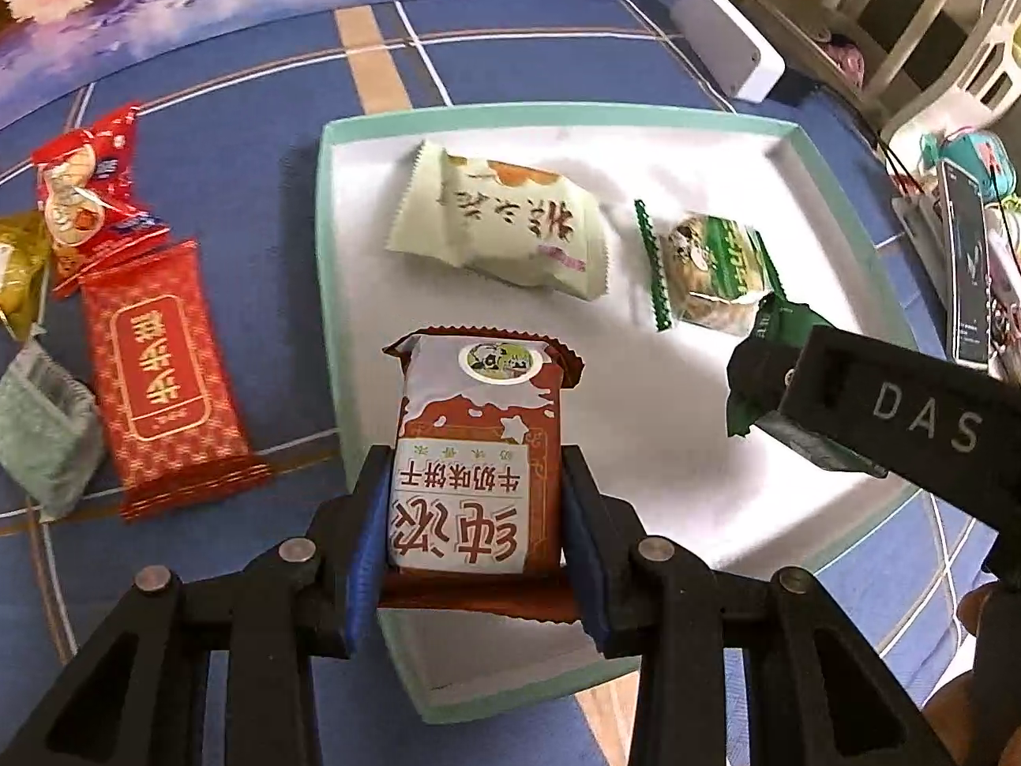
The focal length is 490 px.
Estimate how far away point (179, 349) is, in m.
0.166
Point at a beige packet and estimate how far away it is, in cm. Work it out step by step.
Position in the image: (522, 225)
Edge pixels: (405, 193), (606, 248)
Size in the image = √((606 - 405)² + (248 - 193)²) = 208 px
True size ≈ 8.8 cm
Distance from the camera = focal length · true size / size in the image = 490 · 8.8 / 208 = 20.7 cm
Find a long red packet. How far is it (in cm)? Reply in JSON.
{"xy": [180, 449], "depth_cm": 14.6}
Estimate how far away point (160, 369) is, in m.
0.159
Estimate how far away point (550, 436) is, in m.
0.107
